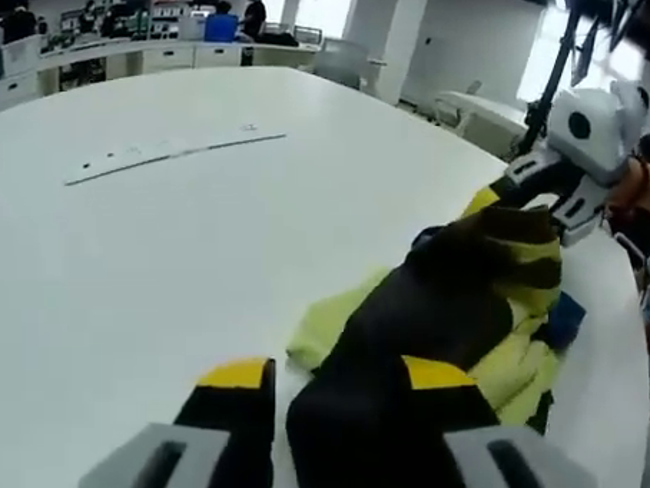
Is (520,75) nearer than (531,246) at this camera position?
No

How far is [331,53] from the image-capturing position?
2.381m

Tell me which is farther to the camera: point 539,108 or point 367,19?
point 367,19

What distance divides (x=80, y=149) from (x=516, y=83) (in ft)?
16.275

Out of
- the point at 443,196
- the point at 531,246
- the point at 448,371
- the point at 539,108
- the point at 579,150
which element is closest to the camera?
the point at 448,371

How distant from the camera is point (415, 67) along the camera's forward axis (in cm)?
442.4

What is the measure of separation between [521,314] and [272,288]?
0.484 ft

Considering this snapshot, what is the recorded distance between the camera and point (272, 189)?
0.279m

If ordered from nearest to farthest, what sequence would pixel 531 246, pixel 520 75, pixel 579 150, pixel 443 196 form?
1. pixel 531 246
2. pixel 579 150
3. pixel 443 196
4. pixel 520 75

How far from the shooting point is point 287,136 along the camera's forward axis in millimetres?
395

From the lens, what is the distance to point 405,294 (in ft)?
0.451

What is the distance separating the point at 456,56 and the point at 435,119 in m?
2.289

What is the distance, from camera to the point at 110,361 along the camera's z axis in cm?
12.1

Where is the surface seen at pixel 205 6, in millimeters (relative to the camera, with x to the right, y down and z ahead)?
(-1949, -3748, 3416)

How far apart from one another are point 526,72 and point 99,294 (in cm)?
502.6

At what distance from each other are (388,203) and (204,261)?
18.9cm

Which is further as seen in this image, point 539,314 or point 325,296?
point 325,296

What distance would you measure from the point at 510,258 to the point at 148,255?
0.729 ft

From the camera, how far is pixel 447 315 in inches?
4.94

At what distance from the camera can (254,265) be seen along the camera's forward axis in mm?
200

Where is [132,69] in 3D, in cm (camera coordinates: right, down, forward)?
(-153.3, -135.0, 172.0)

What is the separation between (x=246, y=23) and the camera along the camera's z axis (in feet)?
11.387

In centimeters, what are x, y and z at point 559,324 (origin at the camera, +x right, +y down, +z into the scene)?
(15.9, 5.7, 15.6)
